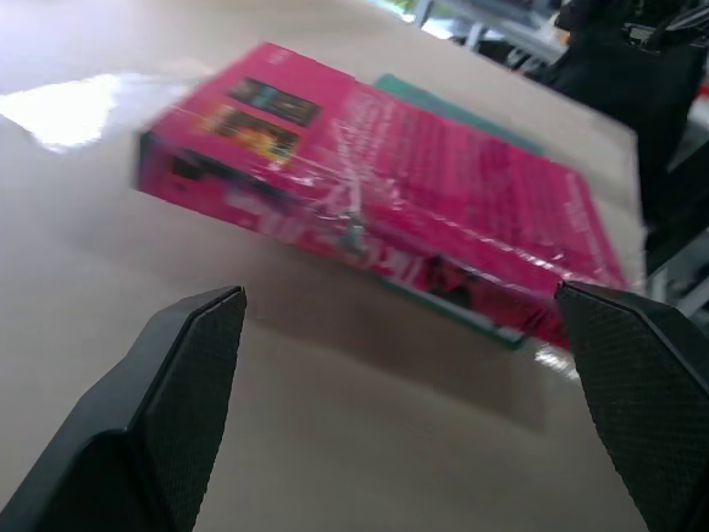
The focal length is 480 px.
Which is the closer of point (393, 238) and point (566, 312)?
point (566, 312)

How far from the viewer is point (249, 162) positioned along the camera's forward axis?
0.195m

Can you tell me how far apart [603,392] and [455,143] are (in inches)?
8.88

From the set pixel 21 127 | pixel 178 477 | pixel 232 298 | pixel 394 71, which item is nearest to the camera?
pixel 178 477

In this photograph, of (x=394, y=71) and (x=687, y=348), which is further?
(x=394, y=71)

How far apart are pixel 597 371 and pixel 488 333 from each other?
0.179 metres

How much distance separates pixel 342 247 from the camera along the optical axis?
0.655 ft

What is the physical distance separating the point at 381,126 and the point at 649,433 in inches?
8.85

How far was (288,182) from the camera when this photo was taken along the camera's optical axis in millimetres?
196

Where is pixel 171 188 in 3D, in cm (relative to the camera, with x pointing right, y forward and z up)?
(-7.5, 19.6, 3.2)

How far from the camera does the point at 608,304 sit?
84 mm

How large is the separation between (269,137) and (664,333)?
0.181 meters

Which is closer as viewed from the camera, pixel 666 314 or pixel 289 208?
pixel 666 314

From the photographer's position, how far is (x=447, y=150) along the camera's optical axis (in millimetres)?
276

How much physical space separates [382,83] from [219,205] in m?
0.269

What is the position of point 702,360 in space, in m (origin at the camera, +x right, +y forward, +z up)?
(0.048, 0.066, -0.013)

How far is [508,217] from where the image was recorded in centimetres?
24.1

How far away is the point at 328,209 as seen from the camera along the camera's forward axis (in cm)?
19.3

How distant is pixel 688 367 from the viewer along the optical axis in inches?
2.57

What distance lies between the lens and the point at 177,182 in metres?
0.194

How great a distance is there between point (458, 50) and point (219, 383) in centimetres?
74.5

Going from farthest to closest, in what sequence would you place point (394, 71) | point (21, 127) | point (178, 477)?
point (394, 71), point (21, 127), point (178, 477)

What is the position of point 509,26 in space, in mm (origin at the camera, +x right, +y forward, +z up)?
(340, 1045, 529)
